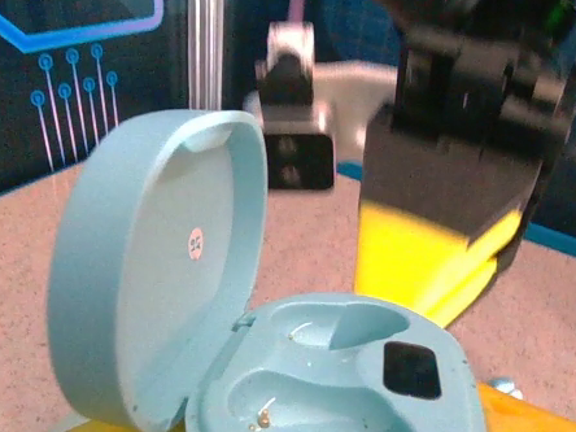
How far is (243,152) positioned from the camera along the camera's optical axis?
9.1 centimetres

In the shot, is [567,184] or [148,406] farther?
[567,184]

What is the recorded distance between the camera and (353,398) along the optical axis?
0.067 m

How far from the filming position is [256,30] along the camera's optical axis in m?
0.769

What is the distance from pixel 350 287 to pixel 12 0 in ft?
1.526

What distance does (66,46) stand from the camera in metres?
0.631

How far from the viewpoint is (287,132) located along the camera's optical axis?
21.4 centimetres

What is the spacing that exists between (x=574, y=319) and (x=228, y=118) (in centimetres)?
52.3

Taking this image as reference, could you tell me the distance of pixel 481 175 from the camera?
0.515 feet

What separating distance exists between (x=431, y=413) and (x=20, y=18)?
2.106 ft

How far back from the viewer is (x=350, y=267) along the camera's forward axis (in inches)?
20.93

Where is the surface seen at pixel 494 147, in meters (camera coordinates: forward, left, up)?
(0.171, -0.072, 0.024)

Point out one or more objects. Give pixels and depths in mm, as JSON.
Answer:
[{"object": "case", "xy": [337, 431], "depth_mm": 65}]

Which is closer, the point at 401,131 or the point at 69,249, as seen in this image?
the point at 69,249

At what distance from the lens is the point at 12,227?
54.5 centimetres

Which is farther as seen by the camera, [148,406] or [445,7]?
[445,7]

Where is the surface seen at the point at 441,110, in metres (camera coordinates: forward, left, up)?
(0.181, -0.056, 0.038)

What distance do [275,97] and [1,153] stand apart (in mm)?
509
